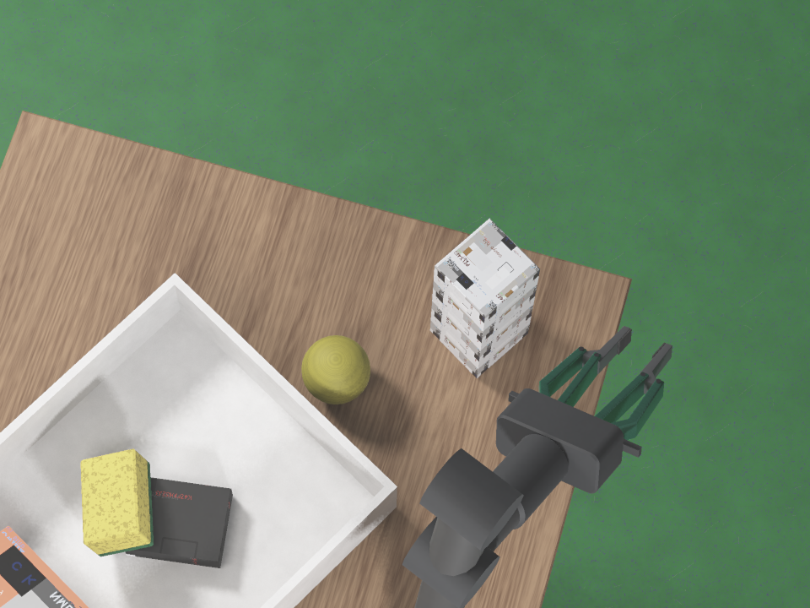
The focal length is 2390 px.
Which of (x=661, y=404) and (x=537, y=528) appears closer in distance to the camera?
(x=537, y=528)

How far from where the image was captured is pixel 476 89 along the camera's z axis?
315.8cm

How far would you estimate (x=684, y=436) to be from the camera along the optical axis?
300.2cm

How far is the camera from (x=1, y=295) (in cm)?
236.3

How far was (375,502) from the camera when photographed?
222.0 cm

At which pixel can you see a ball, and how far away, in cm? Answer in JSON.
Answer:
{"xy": [336, 370], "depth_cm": 227.3}

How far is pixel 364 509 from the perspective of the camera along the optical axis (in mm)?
2218

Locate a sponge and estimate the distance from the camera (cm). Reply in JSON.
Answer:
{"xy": [116, 502], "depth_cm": 222.5}

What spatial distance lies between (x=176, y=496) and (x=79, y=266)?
0.267m

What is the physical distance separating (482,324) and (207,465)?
315mm

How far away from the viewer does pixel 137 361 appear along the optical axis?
2339 mm

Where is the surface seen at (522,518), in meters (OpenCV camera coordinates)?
(0.094, 0.170, 1.901)

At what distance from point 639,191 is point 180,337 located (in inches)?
37.20

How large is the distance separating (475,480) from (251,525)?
1.945 ft

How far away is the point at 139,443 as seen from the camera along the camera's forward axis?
2.311m

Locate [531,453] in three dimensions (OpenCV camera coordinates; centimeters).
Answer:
(10.2, 12.0, 192.5)

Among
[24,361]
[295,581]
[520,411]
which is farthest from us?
[24,361]

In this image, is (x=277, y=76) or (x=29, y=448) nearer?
(x=29, y=448)

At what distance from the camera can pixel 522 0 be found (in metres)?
3.202
